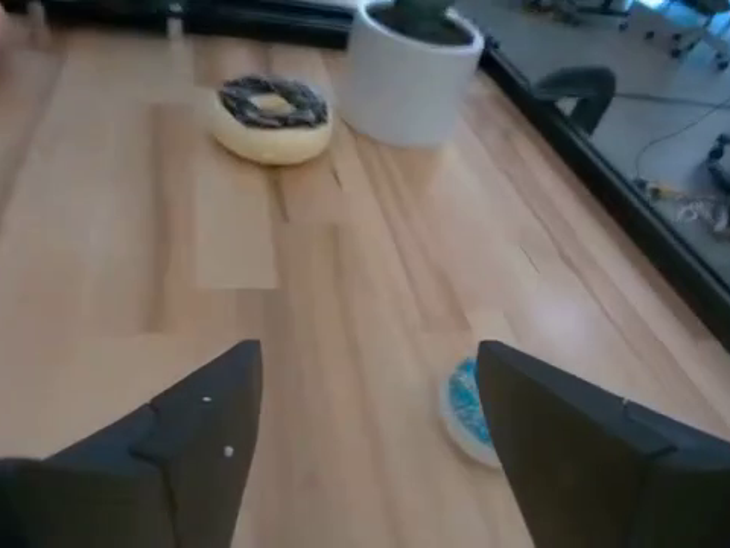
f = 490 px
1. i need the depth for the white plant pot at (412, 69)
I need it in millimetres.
335
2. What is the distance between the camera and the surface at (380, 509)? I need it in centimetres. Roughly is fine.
18
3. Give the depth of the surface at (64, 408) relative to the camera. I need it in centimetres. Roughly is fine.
18
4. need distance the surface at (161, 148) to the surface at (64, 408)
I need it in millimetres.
183
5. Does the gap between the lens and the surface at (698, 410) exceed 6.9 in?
yes
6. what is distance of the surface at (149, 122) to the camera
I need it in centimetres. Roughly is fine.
32
